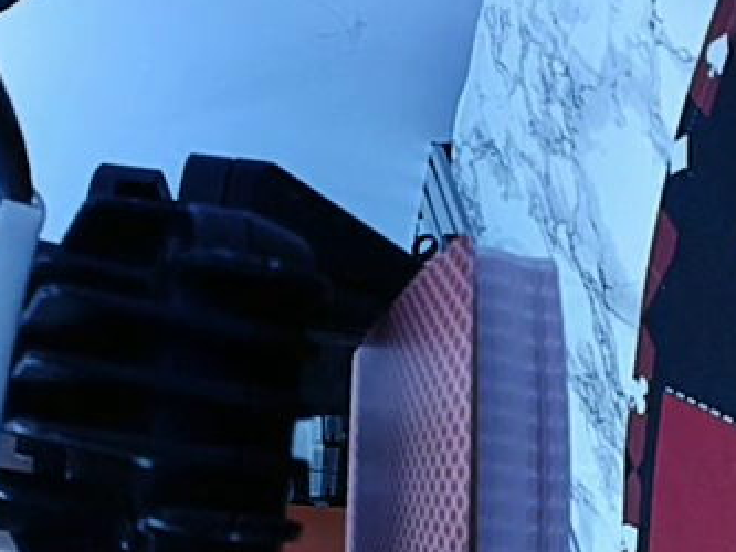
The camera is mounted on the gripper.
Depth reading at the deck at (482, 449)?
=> ~10.3 centimetres
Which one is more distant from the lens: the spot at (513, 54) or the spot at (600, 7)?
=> the spot at (513, 54)
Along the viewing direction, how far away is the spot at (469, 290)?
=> ~11.1 centimetres
